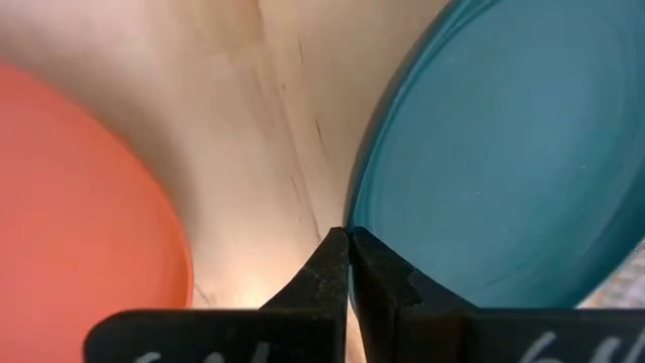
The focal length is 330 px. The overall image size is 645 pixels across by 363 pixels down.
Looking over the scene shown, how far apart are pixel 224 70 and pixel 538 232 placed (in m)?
0.178

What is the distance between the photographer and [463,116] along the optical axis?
12.2 cm

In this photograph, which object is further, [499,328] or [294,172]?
[294,172]

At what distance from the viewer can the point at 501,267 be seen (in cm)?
17.1

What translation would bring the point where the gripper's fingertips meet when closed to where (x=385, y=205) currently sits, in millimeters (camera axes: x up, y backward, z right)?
(10, -13, 13)

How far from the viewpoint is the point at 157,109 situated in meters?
0.145

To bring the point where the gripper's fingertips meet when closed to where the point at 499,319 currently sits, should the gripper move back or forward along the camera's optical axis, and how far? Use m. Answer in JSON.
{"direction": "back", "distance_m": 0.075}

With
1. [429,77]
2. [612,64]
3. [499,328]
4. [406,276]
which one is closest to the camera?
[499,328]

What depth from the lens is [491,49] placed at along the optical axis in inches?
4.46

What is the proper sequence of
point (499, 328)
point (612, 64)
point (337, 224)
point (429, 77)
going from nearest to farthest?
point (499, 328) < point (429, 77) < point (612, 64) < point (337, 224)

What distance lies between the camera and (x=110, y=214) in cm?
14.9

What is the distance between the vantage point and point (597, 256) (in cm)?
18.3

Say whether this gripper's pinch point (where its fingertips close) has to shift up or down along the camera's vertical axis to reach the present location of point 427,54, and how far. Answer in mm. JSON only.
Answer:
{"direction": "up", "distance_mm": 58}

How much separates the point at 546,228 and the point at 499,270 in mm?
35

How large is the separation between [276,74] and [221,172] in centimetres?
5.6

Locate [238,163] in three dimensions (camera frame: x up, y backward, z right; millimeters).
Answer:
(10, -167, -43)

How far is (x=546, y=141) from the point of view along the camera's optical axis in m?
0.150

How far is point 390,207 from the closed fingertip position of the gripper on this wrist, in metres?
0.022

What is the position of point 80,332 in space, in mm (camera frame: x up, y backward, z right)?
(-79, -171, -129)

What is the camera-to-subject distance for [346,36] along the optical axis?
155mm

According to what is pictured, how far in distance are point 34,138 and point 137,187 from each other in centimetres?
4.2

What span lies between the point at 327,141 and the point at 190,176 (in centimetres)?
7.2

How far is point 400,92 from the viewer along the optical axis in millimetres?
101

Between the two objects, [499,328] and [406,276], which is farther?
[406,276]

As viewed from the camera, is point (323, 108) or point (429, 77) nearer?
point (429, 77)

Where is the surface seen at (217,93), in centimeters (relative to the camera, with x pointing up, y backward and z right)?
(4.1, -14.9, -4.8)

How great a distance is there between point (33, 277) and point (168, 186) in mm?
77
